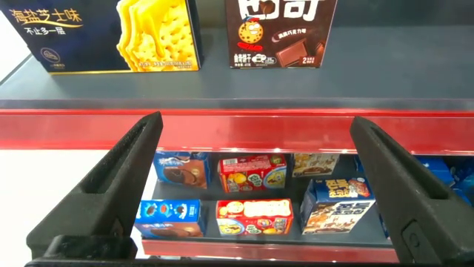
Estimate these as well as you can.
Q: What is the real-world size of the cracker box at (247, 217) at its longest?
A: 13.8 centimeters
